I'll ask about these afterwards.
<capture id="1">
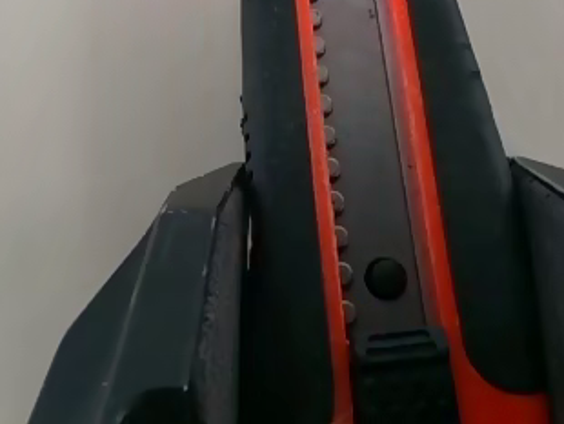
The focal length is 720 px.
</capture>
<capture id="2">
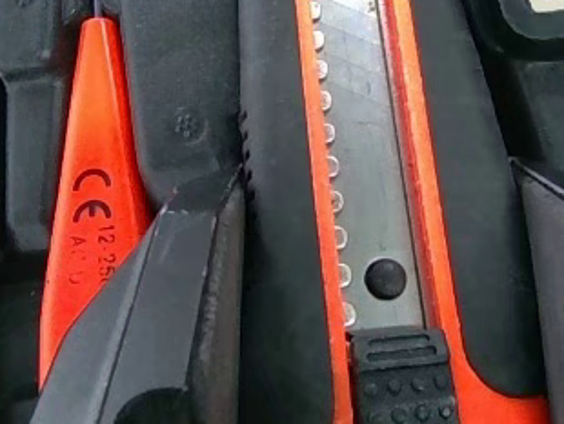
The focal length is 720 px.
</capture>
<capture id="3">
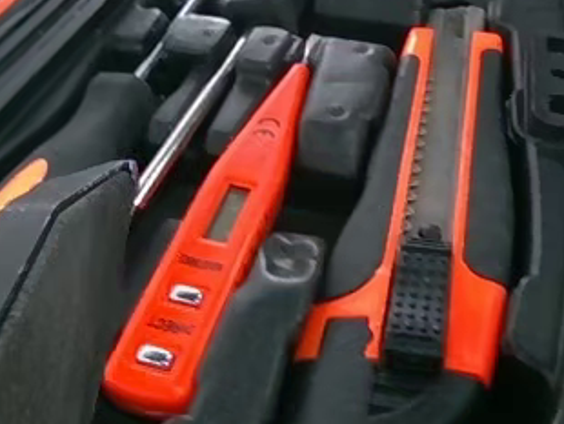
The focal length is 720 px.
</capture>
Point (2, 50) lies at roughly 0.193 metres from the camera.
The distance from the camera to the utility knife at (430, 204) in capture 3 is 0.155 metres.
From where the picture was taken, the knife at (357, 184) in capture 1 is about 0.087 metres away.
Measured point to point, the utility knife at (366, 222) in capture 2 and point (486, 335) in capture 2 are 0.020 metres apart.
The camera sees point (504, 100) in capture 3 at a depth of 0.180 metres.
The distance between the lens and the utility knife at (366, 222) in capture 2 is 0.092 metres.
